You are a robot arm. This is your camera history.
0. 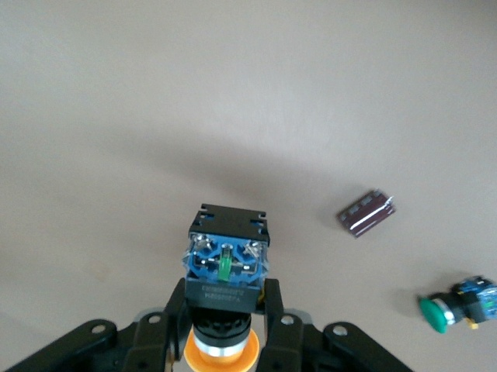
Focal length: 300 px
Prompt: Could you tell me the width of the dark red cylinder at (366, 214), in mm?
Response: 33

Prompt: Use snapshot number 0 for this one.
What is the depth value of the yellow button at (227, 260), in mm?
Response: 134

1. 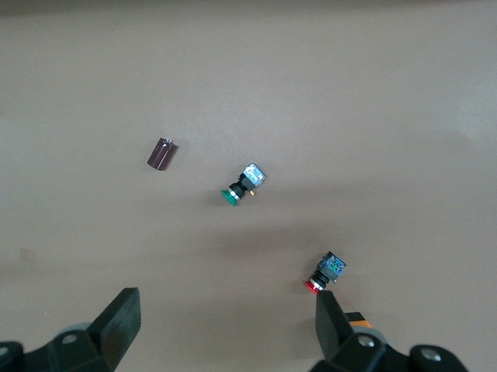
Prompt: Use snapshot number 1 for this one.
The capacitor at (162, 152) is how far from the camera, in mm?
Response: 514

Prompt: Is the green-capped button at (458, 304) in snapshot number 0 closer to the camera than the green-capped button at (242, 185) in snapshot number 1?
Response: Yes

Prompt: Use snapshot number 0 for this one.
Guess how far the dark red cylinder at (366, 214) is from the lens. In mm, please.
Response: 314

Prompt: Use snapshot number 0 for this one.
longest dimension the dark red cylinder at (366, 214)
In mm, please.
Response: 58

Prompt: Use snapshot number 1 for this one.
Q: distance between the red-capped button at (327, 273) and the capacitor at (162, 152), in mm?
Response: 359

